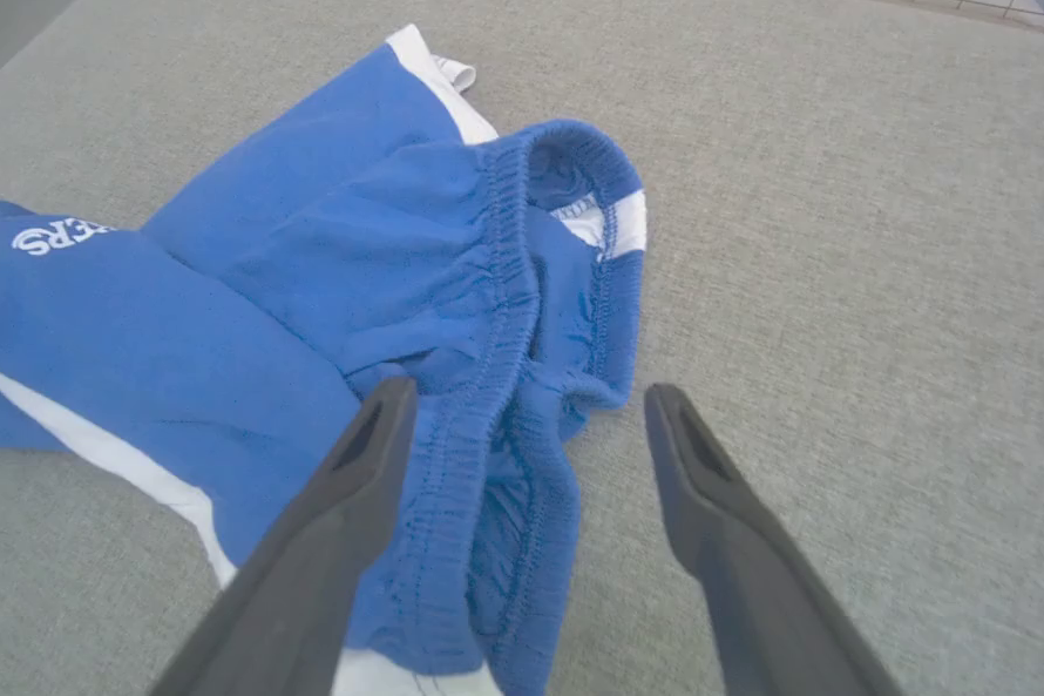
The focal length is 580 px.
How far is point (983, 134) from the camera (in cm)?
22.2
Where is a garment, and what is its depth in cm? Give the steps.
Location: (393, 242)
Endpoints: (203, 541), (503, 137)
Size in pixels = sqrt((503 - 203)^2 + (541 - 137)^2) = 503 px
True size ≈ 16.1 cm
Depth = focal length * true size / size in pixels = 580 * 16.1 / 503 = 18.6 cm
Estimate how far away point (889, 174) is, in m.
0.218
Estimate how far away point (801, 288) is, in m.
0.200
